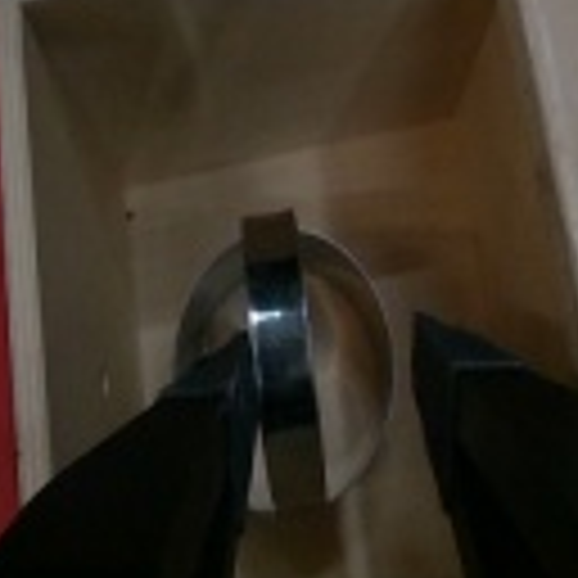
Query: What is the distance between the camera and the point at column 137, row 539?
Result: Approximately 3.1 in.
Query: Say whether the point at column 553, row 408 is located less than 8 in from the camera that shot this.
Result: Yes.
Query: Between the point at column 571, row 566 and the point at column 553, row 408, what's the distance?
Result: Approximately 0.9 in.
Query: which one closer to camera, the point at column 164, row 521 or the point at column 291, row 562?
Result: The point at column 164, row 521.
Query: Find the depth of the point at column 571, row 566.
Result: Approximately 3.1 in.
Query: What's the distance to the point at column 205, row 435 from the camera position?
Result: Approximately 3.9 in.
